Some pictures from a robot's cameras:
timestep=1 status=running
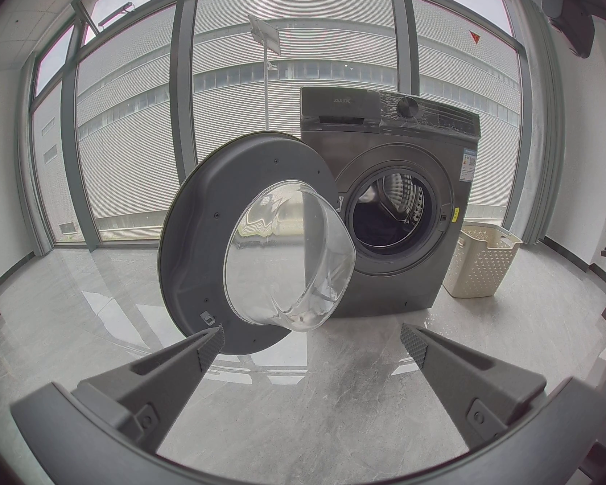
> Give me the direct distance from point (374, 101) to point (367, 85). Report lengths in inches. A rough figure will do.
Around 34 inches.
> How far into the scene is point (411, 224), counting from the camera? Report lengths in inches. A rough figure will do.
About 25 inches.
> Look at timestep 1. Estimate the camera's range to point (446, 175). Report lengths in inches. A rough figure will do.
Roughly 19 inches.
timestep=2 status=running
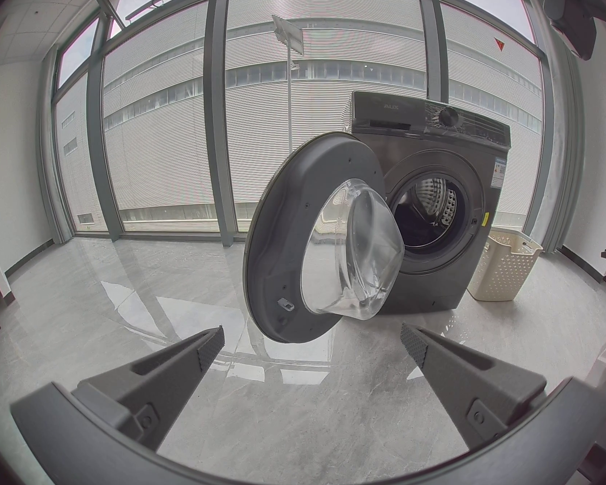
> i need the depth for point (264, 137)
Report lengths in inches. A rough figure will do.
It's about 46 inches away.
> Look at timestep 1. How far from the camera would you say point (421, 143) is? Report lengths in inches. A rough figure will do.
About 17 inches.
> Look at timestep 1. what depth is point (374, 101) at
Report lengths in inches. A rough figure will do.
Around 16 inches.
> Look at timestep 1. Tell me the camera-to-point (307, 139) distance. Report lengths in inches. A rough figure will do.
About 18 inches from the camera.
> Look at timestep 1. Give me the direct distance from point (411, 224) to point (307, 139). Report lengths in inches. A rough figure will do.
~19 inches
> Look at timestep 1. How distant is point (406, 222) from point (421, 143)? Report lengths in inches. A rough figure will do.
Straight line: 12 inches.
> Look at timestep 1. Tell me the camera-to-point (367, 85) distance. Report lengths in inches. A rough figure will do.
Roughly 37 inches from the viewpoint.
